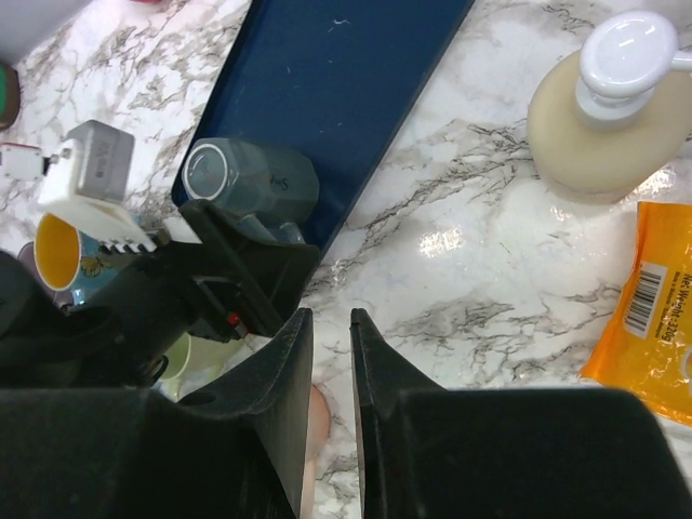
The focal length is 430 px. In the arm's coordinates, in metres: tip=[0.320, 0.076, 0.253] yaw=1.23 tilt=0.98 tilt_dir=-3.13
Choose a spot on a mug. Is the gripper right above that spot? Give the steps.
Mug: at (54, 254)
Spot straight below the gripper: (470, 288)
Error right in the picture: about -0.422 m
Error up in the picture: about 0.037 m
Picture right, in the arm's axes = (cos(yaw), sin(yaw)) = (cos(1.23), sin(1.23)) = (0.334, 0.942)
Picture up, in the arm's axes = (-sin(yaw), cos(yaw)) = (-0.942, 0.334)
Move = error right * picture right + error up * picture up = -0.422 * (0.334, 0.942) + 0.037 * (-0.942, 0.334) = (-0.176, -0.385) m
Goal = tip + move = (0.320, 0.076) + (-0.176, -0.385) = (0.144, -0.309) m
Distance to move = sqrt((-0.176)^2 + (-0.385)^2) = 0.423 m
Lined up (within 0.02 m)? 0.423 >= 0.02, so no
